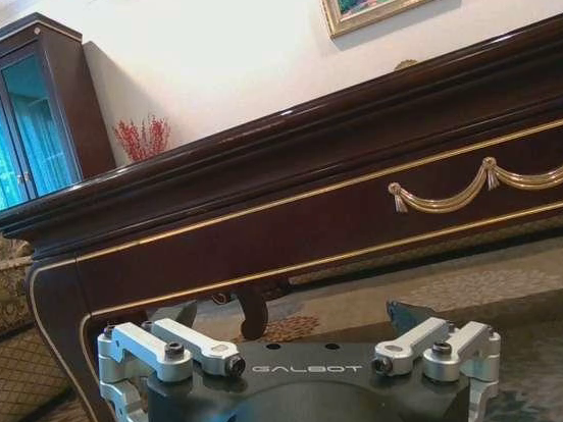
Question: Pixel column 300, row 49 and pixel column 59, row 31: distance? [metres]
Answer: 1.74

Question: How far off is pixel column 190, row 137 from whoever took this picture? [metres]
Answer: 2.88

Question: Distance of pixel column 87, row 118 from the lens? [metres]
Answer: 2.90

